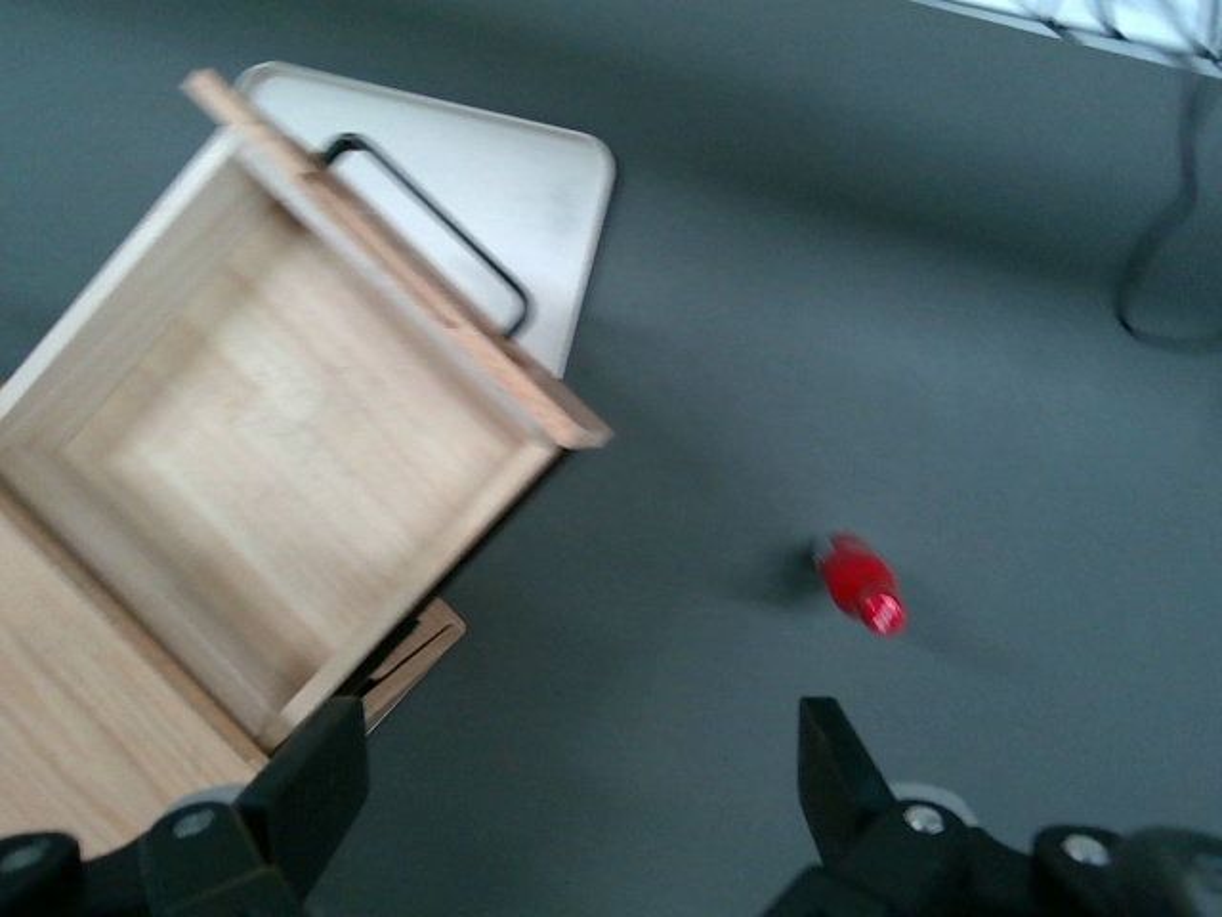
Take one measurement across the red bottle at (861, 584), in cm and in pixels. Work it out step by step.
Actual span: about 5.1 cm
Endpoints: (832, 599), (891, 571)
Span in the image = sqrt((891 - 832)^2 + (599 - 571)^2) = 65 px
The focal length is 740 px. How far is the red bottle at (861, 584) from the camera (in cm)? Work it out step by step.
Distance = focal length * actual span / span in the image = 740 * 5.1 / 65 = 58.1 cm
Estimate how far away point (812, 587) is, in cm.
69.6
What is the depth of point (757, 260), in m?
0.68
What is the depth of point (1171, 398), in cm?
64.7
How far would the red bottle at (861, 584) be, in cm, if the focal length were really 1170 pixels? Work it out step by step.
Distance = focal length * actual span / span in the image = 1170 * 5.1 / 65 = 91.8 cm
